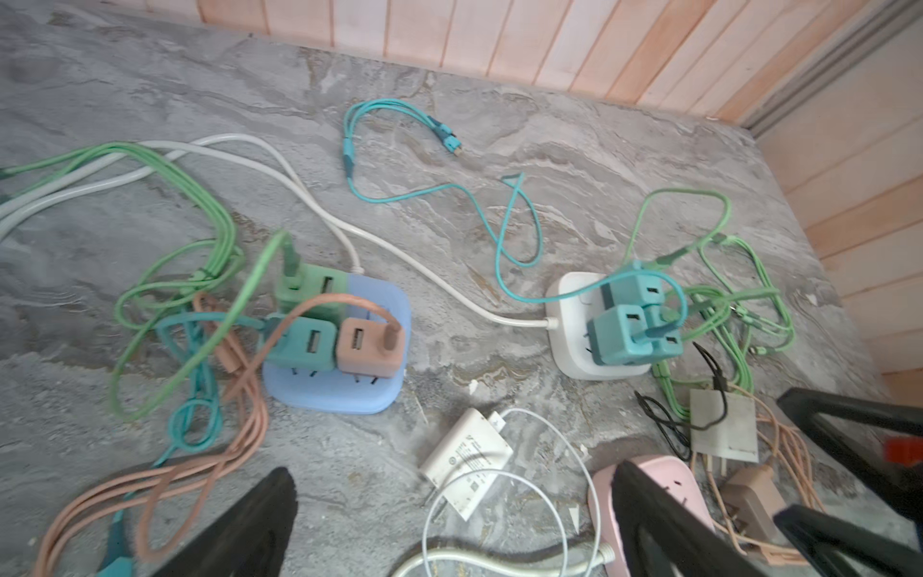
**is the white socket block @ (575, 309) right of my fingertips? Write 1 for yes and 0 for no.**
1

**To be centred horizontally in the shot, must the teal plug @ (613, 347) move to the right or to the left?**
Left

